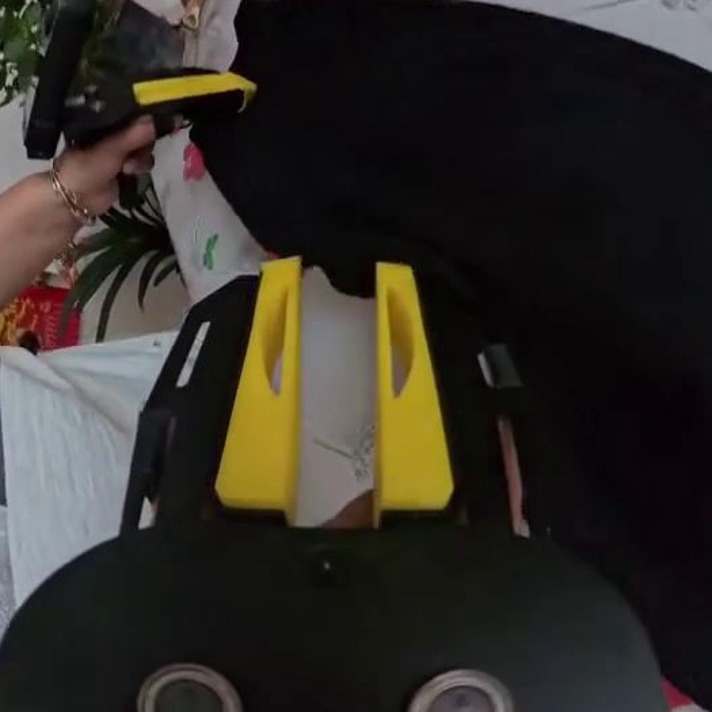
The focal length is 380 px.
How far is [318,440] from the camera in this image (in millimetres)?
266

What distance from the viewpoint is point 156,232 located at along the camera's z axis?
1.094m

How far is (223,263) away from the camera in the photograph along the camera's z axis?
37.8 centimetres

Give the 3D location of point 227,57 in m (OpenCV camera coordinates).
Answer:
(-0.189, -0.444, 0.432)

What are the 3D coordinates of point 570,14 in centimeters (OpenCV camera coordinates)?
(12.8, -17.5, 13.5)

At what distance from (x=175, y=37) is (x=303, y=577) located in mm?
869

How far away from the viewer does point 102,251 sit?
107.0 cm

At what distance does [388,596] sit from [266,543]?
1.9 cm

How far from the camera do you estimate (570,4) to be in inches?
5.24

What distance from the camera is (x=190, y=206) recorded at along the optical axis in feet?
1.519

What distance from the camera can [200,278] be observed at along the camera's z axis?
420 millimetres

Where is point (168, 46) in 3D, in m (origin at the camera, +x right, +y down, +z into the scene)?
(-0.354, -0.580, 0.505)

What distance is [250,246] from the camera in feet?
1.107

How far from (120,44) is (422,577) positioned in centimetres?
79.1

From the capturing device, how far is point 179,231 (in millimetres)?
487
